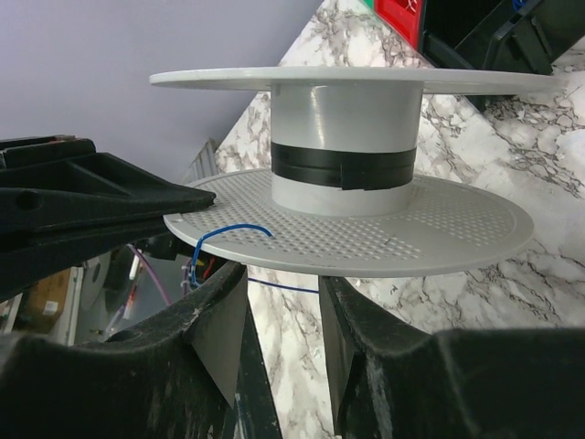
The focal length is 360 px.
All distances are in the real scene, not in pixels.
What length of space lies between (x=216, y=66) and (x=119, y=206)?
630 millimetres

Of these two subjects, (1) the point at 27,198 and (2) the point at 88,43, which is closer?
(1) the point at 27,198

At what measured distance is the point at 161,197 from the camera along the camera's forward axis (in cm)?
17.8

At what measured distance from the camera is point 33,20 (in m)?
0.577

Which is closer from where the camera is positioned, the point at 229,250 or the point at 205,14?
the point at 229,250

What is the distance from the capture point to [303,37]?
2.131ft

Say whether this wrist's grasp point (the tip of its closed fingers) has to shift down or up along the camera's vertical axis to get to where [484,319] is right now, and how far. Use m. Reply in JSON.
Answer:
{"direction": "down", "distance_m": 0.059}

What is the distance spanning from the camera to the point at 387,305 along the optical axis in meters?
0.359

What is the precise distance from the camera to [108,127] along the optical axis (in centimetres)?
73.6

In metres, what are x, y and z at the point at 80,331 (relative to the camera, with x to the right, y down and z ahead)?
(-1.292, 0.659, 2.136)

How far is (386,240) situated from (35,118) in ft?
2.573

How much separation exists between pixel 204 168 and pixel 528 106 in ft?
2.095

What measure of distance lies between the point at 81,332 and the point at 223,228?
243.2 cm

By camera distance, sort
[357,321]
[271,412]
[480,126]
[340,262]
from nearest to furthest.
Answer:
[357,321] < [340,262] < [480,126] < [271,412]

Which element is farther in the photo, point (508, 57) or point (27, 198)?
point (508, 57)

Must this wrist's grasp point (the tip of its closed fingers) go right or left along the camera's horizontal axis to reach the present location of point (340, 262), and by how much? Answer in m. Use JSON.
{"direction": "right", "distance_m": 0.022}

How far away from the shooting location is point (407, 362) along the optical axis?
42 mm

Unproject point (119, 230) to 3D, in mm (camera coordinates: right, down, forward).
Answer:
(-83, 4, 168)

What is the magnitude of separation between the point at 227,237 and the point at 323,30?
1.862 feet

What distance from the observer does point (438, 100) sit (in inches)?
15.18

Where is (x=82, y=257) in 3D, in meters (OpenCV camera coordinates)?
(-0.100, 0.017, 0.166)

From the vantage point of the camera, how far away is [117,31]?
621 mm

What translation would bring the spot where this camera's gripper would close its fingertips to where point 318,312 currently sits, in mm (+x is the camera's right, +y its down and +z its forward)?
(33, 87, 275)

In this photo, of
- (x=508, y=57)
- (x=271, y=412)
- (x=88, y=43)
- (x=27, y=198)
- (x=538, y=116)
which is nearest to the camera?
(x=27, y=198)

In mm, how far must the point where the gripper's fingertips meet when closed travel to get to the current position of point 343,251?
28

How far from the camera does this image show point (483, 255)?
140mm

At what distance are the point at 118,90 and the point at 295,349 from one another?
1.952 feet
